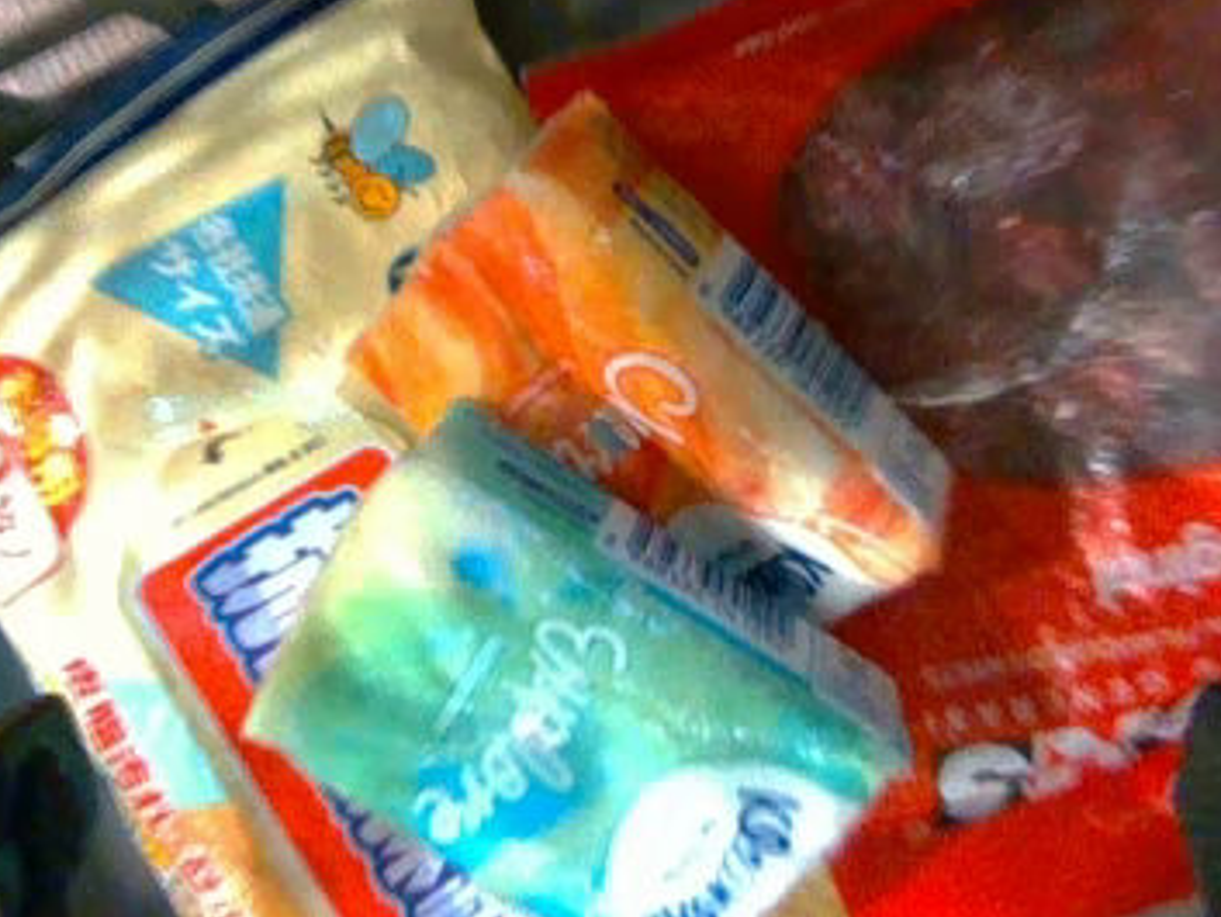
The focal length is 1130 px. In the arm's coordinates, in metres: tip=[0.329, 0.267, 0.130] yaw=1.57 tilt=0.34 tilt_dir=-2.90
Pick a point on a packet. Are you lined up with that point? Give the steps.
Packet: pixel (582, 711)
Spot straight below the gripper: (668, 576)
Error right in the picture ≈ -0.010 m
Error up in the picture ≈ -0.018 m
Picture right, in the arm's axes = (cos(yaw), sin(yaw)) = (cos(1.57), sin(1.57)) = (0.001, 1.000)
Picture up, in the arm's axes = (-sin(yaw), cos(yaw)) = (-1.000, 0.001)
Move = error right · picture right + error up · picture up = -0.010 · (0.001, 1.000) + (-0.018) · (-1.000, 0.001) = (0.018, -0.010) m
Target = tip + move = (0.329, 0.267) + (0.018, -0.010) = (0.347, 0.257) m
Distance to move = √(0.018² + (-0.010)²) = 0.021 m
Lined up (within 0.02 m)? 0.021 ≥ 0.02, so no
